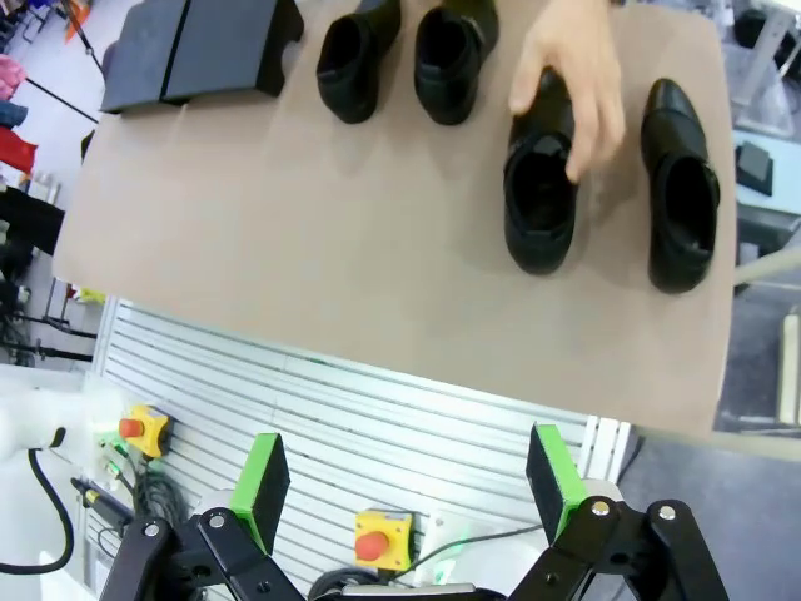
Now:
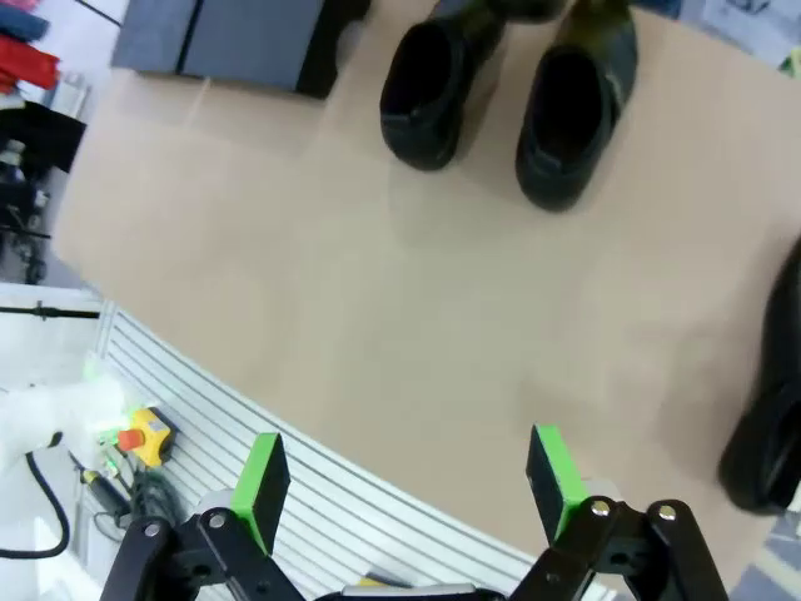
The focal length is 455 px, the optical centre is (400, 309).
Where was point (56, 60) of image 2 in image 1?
[35, 147]
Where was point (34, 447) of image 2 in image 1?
[36, 443]
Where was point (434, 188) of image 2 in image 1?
[365, 134]
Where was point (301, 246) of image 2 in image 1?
[270, 199]
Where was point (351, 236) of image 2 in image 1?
[307, 181]
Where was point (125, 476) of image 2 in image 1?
[127, 476]
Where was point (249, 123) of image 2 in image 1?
[221, 128]
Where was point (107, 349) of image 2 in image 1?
[105, 368]
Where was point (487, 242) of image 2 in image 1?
[408, 158]
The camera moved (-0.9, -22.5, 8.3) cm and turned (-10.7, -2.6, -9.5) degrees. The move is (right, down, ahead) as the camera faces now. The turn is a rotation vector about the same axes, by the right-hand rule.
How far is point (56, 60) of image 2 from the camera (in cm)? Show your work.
Match in image 1: (35, 147)
Lens distortion: too large to triangulate
Depth ≈ 120.3 cm
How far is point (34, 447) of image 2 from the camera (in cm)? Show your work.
Match in image 1: (36, 443)
Lens distortion: too large to triangulate
Depth ≈ 57.6 cm
